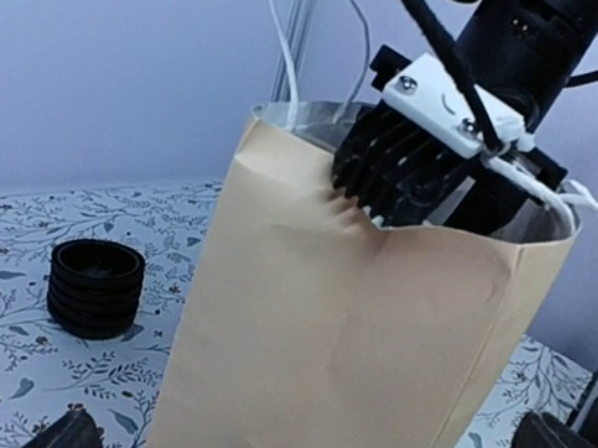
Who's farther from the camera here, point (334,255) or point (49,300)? point (49,300)
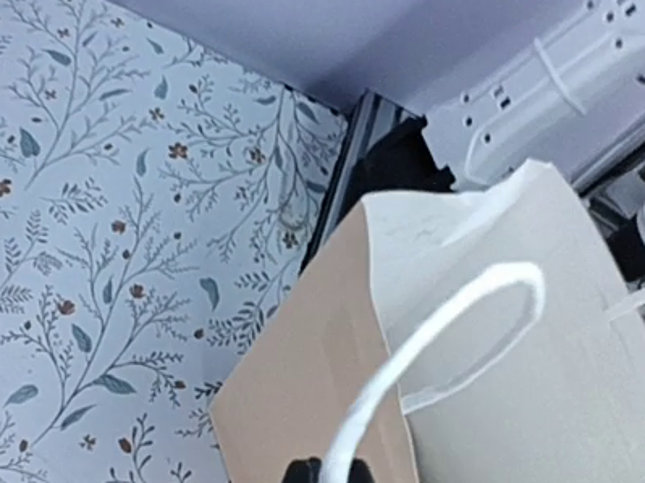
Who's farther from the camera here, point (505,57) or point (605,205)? point (605,205)
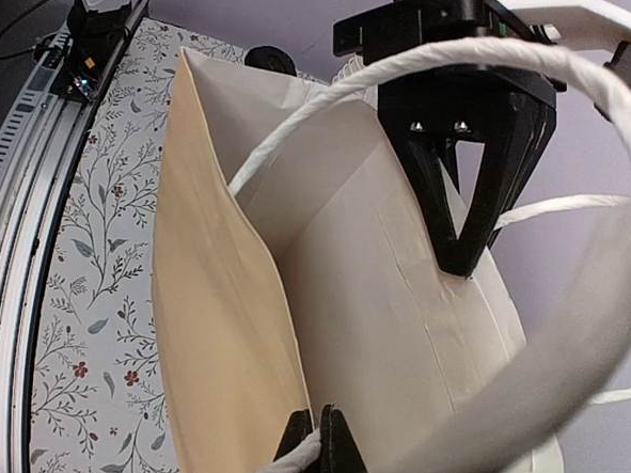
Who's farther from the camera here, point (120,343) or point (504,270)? point (504,270)
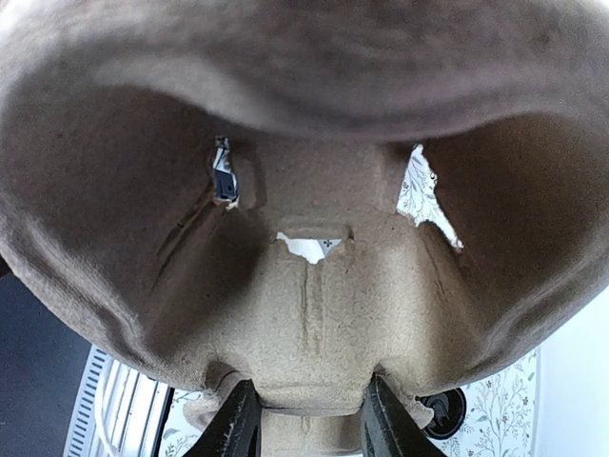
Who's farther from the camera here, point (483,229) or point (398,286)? point (398,286)
